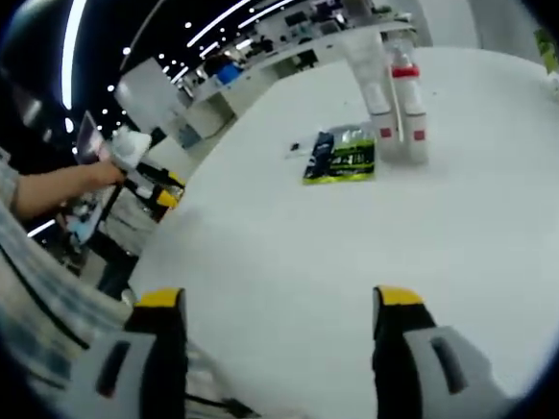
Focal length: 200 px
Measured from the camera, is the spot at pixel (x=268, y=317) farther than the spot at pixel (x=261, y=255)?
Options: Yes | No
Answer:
No
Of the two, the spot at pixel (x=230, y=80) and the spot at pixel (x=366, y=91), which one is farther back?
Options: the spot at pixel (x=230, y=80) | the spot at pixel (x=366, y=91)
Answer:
the spot at pixel (x=230, y=80)
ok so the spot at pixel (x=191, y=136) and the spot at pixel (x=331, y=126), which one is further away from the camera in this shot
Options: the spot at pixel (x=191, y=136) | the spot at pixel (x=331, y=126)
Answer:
the spot at pixel (x=191, y=136)
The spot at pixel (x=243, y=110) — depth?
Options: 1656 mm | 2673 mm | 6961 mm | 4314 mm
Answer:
2673 mm
